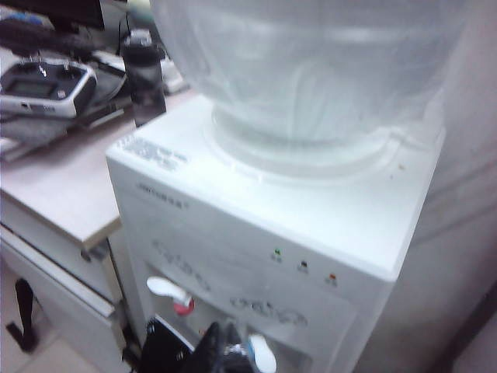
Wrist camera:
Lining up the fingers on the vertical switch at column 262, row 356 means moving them 0.016 metres right and 0.256 metres down.
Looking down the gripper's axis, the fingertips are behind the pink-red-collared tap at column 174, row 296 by 0.226 metres.
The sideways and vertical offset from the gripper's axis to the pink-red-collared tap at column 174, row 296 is 0.089 metres left and 0.252 metres down.
